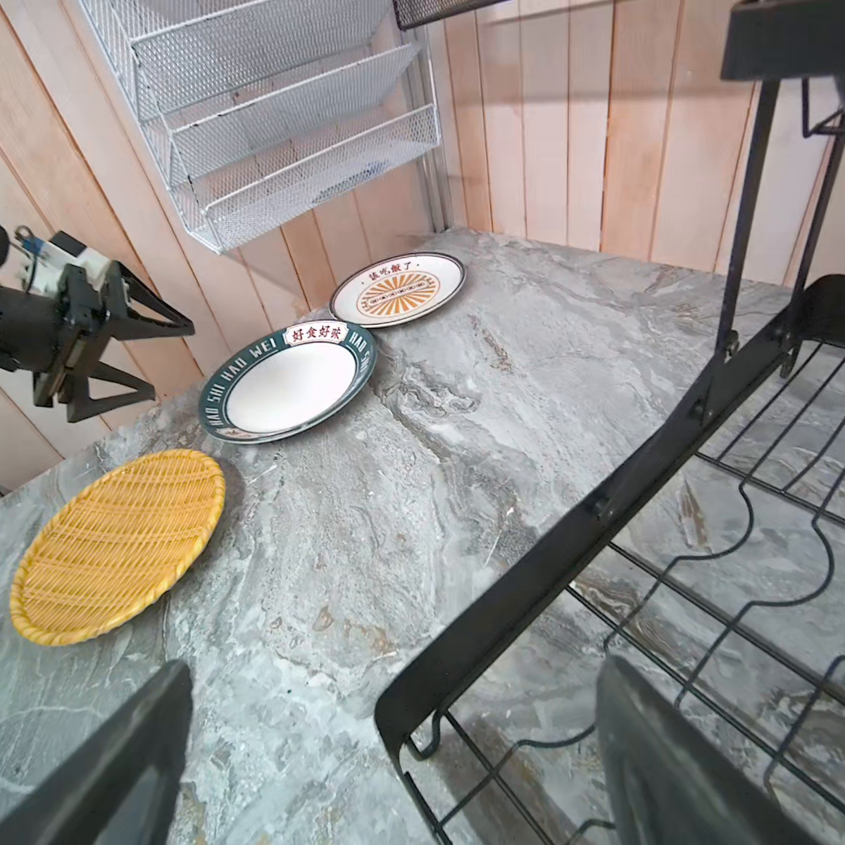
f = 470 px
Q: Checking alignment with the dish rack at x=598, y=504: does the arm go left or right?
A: right
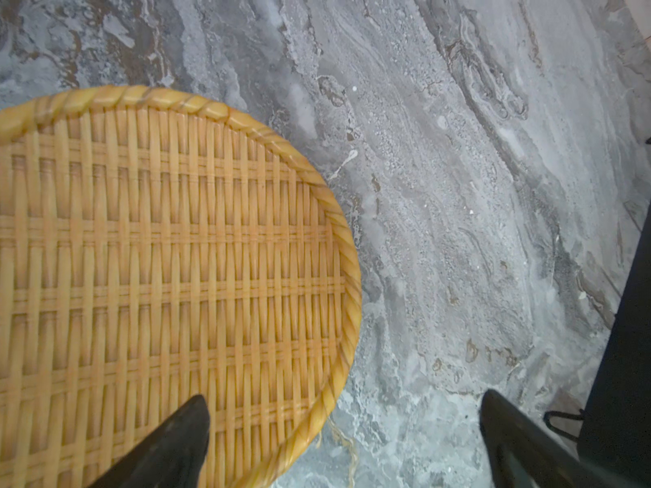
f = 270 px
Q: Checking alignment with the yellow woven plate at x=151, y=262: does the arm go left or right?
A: left
